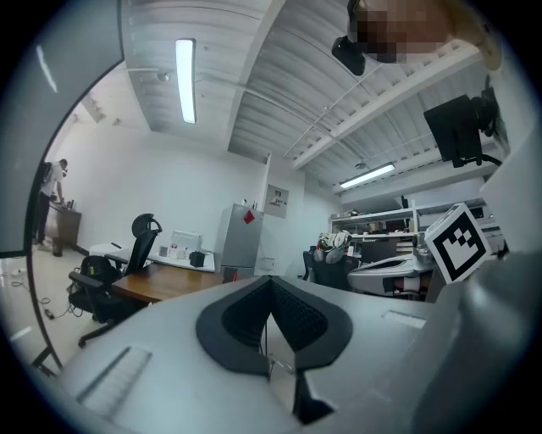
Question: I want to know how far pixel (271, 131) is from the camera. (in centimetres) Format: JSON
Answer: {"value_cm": 205.8}

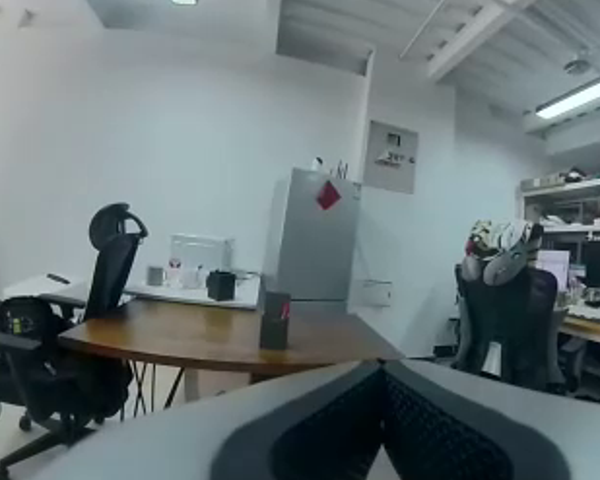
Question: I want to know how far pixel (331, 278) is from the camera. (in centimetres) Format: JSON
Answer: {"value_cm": 199.0}

